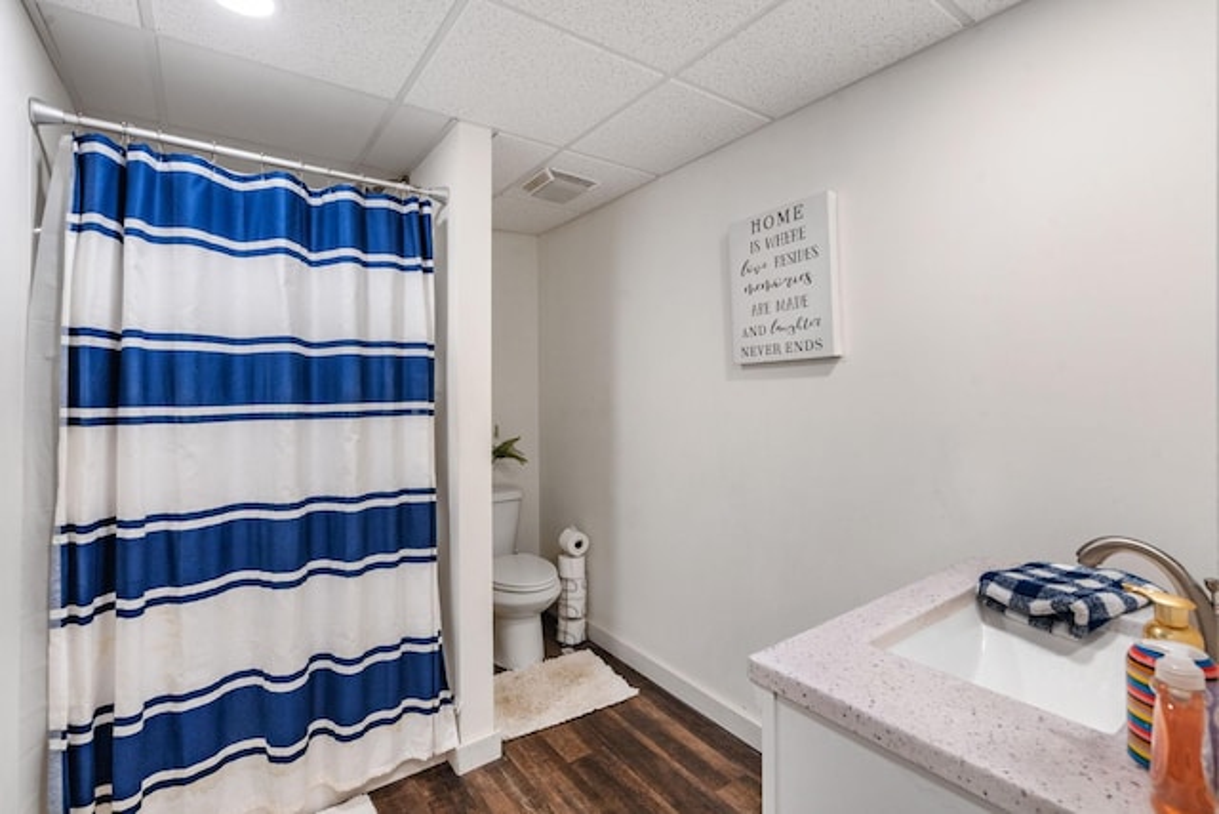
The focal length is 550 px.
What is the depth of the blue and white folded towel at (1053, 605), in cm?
102.0
